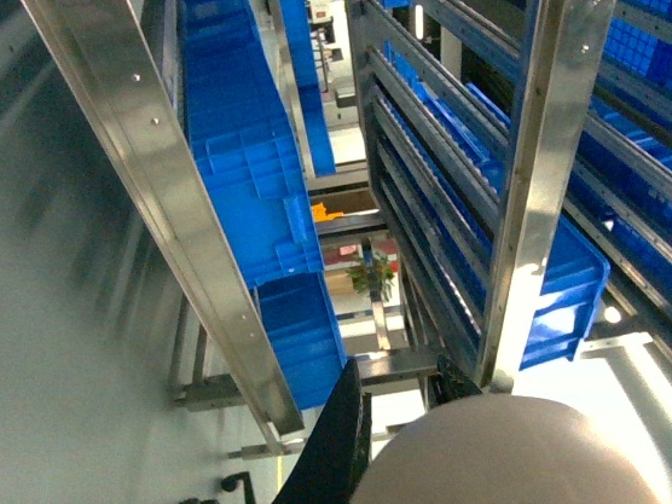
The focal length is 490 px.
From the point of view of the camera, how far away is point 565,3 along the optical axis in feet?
1.738

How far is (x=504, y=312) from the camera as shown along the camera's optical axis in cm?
95.9

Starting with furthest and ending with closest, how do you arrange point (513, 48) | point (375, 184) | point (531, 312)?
point (375, 184) > point (531, 312) > point (513, 48)

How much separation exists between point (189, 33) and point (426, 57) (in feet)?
1.748

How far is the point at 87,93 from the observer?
0.551m

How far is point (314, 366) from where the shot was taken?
1129 millimetres

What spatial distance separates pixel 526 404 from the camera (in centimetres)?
8.5

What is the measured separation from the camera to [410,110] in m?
1.294

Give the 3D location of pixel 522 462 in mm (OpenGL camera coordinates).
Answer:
(29, -32, -73)

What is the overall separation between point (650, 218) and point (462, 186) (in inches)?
28.56

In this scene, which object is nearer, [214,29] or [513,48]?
[513,48]

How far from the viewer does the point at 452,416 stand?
0.282ft

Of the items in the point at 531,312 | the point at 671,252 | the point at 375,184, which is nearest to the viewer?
the point at 531,312

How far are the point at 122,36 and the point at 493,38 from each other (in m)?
0.556

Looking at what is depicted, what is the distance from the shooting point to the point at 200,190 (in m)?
0.663

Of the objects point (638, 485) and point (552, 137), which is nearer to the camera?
point (638, 485)

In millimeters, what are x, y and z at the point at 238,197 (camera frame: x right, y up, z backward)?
(-150, 83, -761)

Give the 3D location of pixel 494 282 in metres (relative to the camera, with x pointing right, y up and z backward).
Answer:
(0.293, -0.056, -0.897)

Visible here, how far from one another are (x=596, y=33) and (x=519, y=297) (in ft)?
1.652

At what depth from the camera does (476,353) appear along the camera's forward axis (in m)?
1.167

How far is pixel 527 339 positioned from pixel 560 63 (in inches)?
27.59

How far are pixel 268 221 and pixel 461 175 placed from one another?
0.485m

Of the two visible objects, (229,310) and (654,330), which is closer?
(229,310)
